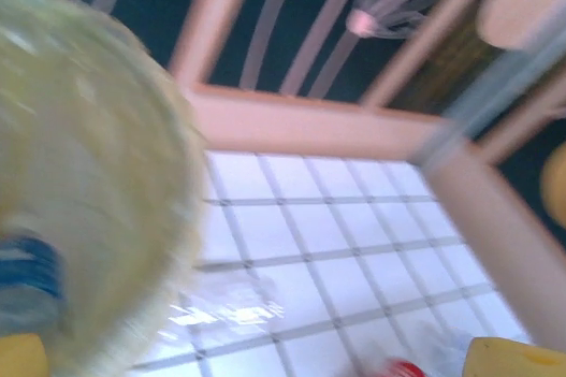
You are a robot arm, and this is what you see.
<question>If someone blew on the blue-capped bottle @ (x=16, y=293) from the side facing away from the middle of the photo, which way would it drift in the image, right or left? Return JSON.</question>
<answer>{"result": "right"}</answer>
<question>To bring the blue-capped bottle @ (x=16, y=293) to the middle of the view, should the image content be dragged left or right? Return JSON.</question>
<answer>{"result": "right"}</answer>
